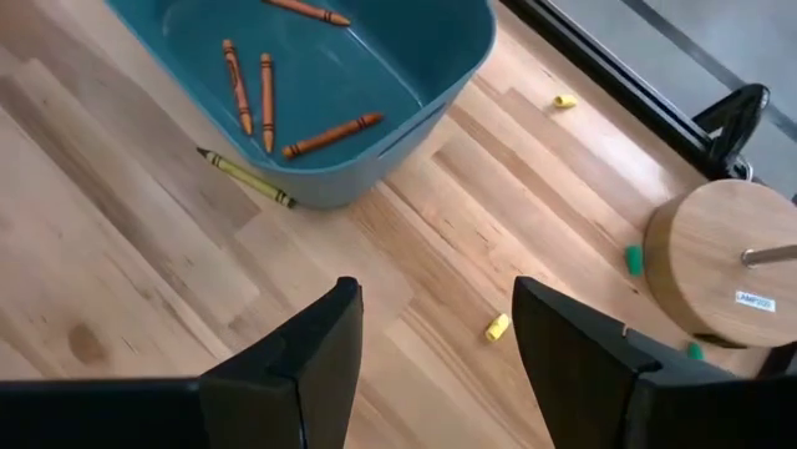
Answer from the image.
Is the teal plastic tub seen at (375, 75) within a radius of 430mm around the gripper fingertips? Yes.
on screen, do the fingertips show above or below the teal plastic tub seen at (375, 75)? Below.
